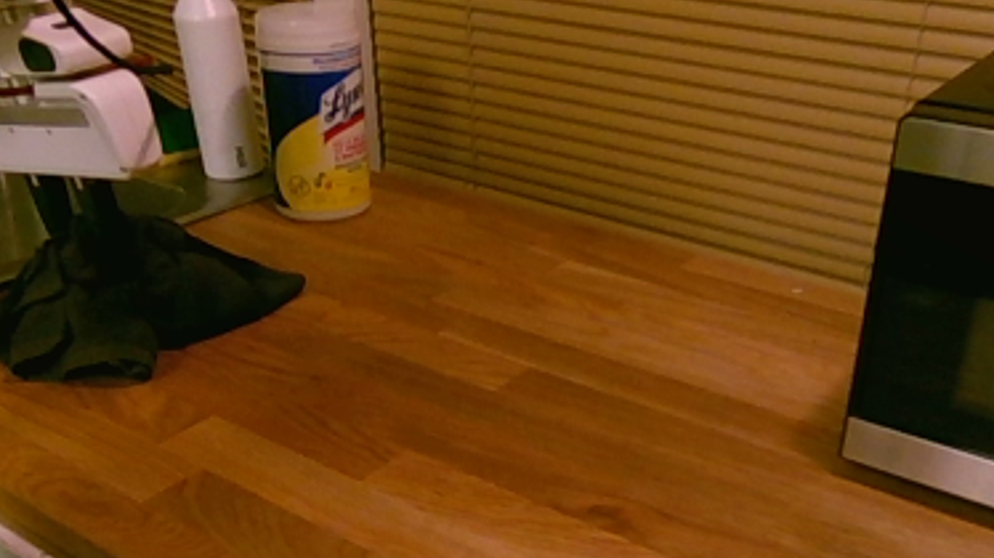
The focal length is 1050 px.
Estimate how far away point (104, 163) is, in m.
0.771
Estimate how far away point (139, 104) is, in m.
0.765
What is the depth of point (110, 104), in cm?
74.6
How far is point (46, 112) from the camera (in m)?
0.782
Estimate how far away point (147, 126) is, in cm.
77.2
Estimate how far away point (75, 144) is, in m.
0.778
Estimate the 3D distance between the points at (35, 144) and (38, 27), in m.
0.096
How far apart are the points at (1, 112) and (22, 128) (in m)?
0.026
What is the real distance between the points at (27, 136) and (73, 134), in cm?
5.5
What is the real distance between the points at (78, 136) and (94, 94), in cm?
4.9
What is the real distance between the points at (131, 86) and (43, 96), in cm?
6.8
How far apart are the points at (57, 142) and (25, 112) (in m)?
0.037
